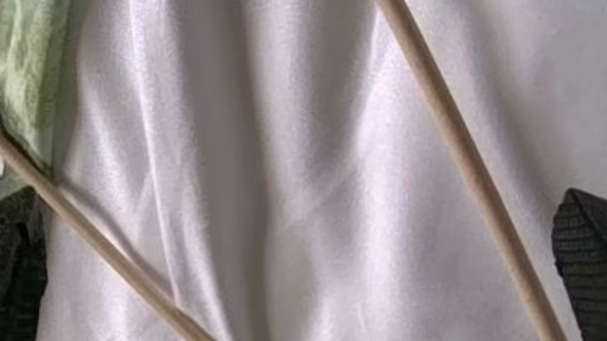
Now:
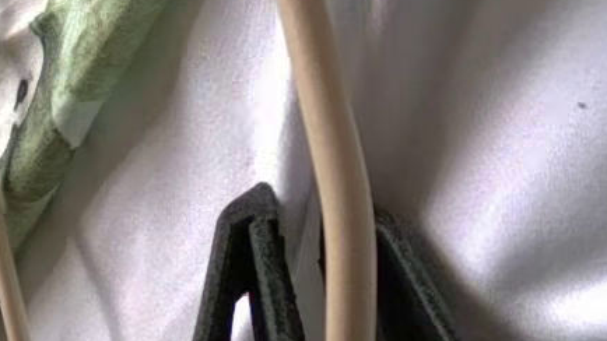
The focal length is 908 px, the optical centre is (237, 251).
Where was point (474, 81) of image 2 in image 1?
[227, 9]
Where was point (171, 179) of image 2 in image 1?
[98, 155]
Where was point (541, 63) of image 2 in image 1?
out of view
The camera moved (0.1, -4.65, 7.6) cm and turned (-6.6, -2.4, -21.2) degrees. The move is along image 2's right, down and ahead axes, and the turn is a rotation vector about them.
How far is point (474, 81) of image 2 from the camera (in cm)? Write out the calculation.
Match in image 1: (227, 9)
Lens distortion: small
With the camera's turn undone = (227, 9) rotated by (6.6, 2.4, 21.2) degrees = (376, -85)
Parallax in y = -85 - 81 = -166 px
Pixels from centre = -85 - 251 = -336 px
Depth = (focal length * move down - pixels from centre * move ahead) / parallax = (908 * (-4.65) - (-336) * 7.6) / (-166) = (-4222.2 - (-2553.6)) / (-166) = -1668.6 / (-166) = 10.1 cm
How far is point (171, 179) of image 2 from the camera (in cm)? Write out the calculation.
Match in image 1: (98, 155)
Lens distortion: small
With the camera's turn undone = (98, 155) rotated by (6.6, 2.4, 21.2) degrees = (197, 13)
Parallax in y = 13 - 179 = -166 px
Pixels from centre = 13 - 251 = -238 px
Depth = (focal length * move down - pixels from centre * move ahead) / parallax = (908 * (-4.65) - (-238) * 7.6) / (-166) = (-4222.2 - (-1808.8)) / (-166) = -2413.4 / (-166) = 14.5 cm
